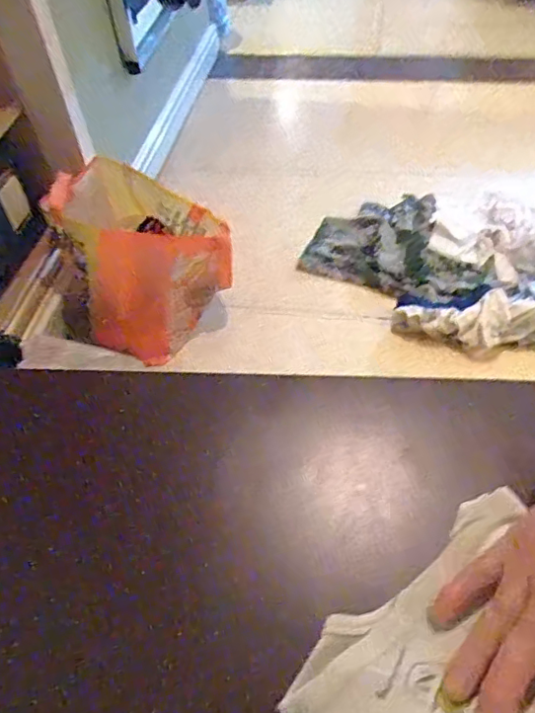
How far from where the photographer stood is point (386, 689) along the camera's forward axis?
35.3cm

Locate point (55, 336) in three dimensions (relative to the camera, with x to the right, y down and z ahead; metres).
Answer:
(-0.407, -0.039, 1.089)

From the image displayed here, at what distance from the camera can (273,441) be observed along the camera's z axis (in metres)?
0.542

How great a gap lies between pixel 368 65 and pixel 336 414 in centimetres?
175.1

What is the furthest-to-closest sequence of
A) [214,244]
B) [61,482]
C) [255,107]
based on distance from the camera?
[255,107] > [214,244] > [61,482]

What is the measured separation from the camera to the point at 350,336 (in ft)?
3.785

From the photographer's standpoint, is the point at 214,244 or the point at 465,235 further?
the point at 465,235

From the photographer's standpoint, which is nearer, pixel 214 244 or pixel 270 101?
pixel 214 244

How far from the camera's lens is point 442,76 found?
1864 mm

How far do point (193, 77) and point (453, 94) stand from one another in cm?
88.4

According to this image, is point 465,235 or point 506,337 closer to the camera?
point 506,337

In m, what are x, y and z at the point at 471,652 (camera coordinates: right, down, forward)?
(0.130, 0.189, 0.363)

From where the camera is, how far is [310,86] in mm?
1869

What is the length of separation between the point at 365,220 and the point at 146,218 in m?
0.496

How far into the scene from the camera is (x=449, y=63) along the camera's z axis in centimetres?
188.5

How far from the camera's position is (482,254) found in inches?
47.66

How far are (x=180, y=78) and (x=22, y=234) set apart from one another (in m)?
0.906

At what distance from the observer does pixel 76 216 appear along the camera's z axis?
45.79 inches

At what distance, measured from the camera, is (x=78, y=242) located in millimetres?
1017

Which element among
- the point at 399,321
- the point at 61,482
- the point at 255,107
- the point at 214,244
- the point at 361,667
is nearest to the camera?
the point at 361,667

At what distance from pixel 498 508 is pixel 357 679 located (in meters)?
0.158

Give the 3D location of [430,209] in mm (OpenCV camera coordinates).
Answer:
(371, -333, 1288)

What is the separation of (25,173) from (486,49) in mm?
1597
